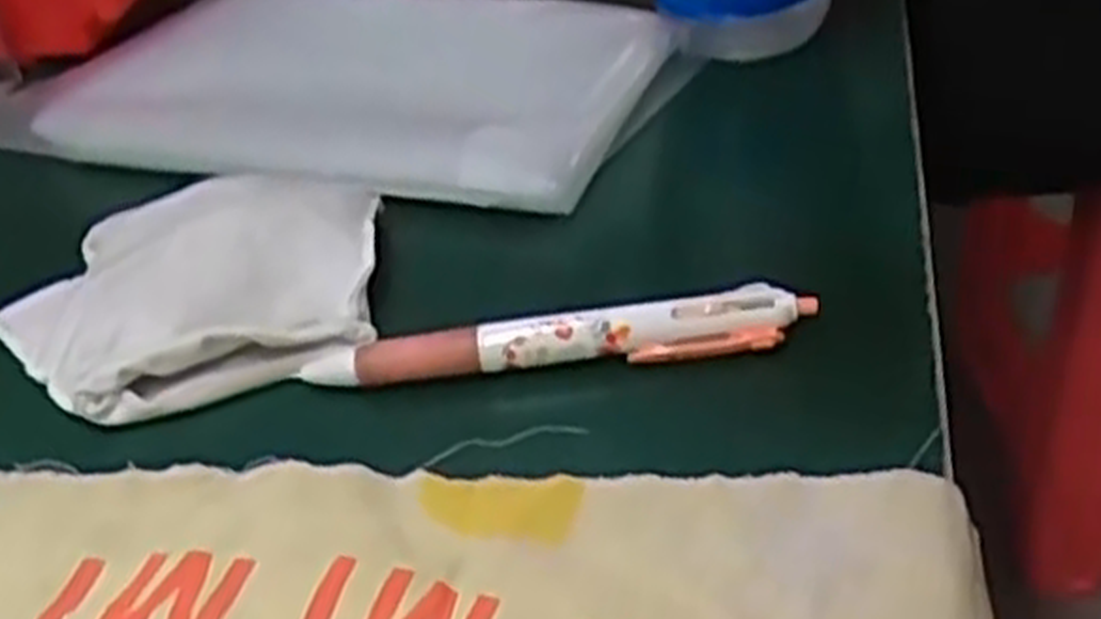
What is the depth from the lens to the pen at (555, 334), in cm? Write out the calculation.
Edge pixels: (296, 377), (817, 305)
Real size across the line of sight ≈ 14.7 cm
Size in the image = sqrt((817 - 296)^2 + (377 - 305)^2) = 526 px
Focal length ≈ 1290 px
Distance from the camera = focal length * real size / size in the image = 1290 * 14.7 / 526 = 36.1 cm
